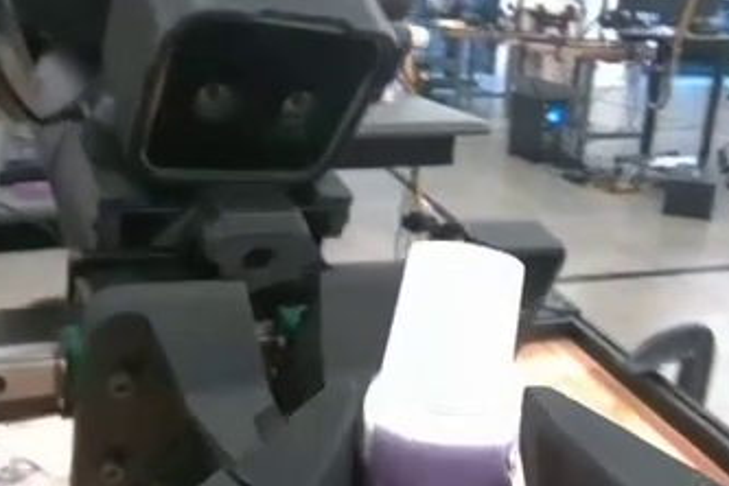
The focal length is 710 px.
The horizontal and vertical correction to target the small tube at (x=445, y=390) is 0.3 centimeters left and 1.1 centimeters up.
